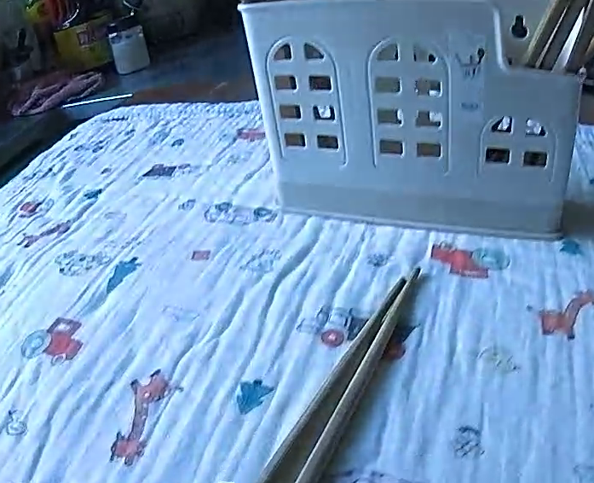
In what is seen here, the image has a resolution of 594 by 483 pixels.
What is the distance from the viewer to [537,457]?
178mm

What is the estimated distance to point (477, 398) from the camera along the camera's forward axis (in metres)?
0.21

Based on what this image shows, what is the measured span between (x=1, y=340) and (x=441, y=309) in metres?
0.26

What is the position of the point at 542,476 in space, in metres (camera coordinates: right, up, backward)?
(0.095, -0.085, -0.171)

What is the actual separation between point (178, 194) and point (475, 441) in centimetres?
30.2

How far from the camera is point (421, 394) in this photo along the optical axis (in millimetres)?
213

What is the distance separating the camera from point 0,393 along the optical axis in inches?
9.80

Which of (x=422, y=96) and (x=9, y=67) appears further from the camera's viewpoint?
(x=9, y=67)

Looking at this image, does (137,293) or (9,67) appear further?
(9,67)

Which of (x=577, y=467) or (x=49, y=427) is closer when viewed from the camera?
(x=577, y=467)

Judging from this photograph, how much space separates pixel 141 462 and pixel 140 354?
0.07m

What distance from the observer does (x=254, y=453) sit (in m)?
0.20

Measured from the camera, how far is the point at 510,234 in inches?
12.10

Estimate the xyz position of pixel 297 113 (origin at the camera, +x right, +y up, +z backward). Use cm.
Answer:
(0.0, 8.0, -32.0)

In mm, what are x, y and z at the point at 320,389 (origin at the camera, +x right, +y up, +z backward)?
(10, -63, -220)

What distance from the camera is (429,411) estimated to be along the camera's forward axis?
20.4cm

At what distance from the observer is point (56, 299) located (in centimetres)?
31.3

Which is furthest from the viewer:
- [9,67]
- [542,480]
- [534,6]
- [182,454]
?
[9,67]

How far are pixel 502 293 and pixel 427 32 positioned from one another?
14.4 cm

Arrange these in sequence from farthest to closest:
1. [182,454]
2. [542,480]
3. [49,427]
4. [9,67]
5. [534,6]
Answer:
[9,67]
[534,6]
[49,427]
[182,454]
[542,480]

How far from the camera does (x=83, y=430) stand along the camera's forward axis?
0.725ft

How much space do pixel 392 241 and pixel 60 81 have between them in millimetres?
801

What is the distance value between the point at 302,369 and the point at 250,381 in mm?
25
